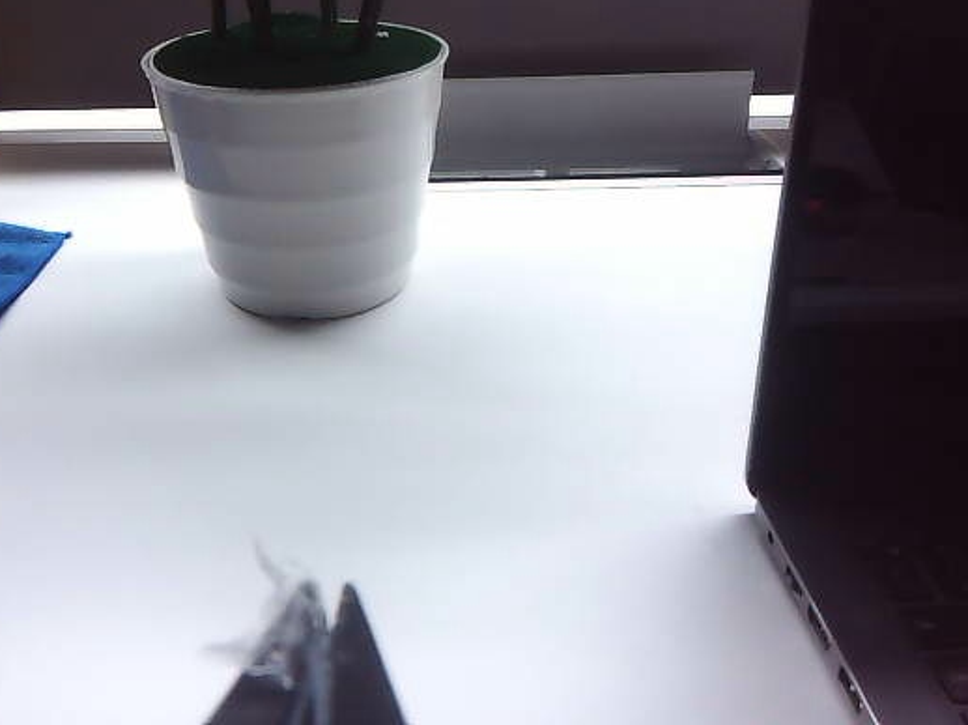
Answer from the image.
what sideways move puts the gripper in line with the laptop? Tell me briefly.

Around 16.5cm to the right.

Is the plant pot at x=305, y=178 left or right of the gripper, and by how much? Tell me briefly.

Maybe 4.1cm to the left.

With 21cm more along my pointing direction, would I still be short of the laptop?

No

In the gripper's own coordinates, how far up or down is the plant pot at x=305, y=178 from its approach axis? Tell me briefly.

The gripper should go 7.1cm down.

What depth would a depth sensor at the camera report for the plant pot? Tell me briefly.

The plant pot sits about 39.5cm away.

